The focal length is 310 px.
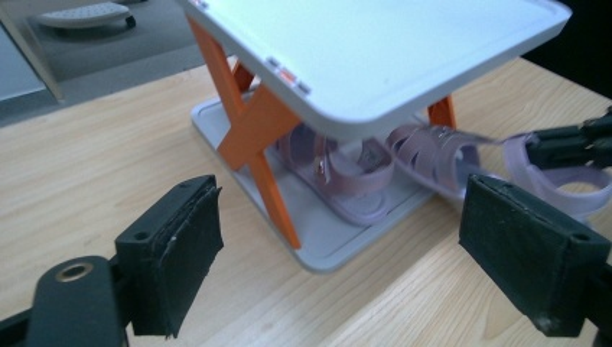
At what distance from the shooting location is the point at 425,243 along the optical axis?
0.965ft

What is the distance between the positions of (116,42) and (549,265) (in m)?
2.000

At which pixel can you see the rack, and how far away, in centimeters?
[376, 65], 17.3 centimeters

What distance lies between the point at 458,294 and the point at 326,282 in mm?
112

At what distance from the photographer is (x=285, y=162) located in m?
0.333

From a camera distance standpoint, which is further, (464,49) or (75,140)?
(75,140)

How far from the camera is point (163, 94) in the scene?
41.5cm

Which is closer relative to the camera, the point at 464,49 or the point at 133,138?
the point at 464,49

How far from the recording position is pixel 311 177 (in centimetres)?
31.4

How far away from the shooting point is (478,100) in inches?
17.74

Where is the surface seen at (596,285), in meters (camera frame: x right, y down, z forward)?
(0.058, 0.022, 0.062)

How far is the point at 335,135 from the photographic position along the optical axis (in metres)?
0.144

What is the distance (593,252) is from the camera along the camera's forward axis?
0.062m

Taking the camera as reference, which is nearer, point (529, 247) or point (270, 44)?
point (529, 247)

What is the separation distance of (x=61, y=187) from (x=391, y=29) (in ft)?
1.102

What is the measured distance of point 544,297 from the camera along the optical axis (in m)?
0.068

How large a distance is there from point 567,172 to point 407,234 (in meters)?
0.138

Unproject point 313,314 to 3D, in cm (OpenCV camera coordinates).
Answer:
(0.6, 11.1, 24.7)
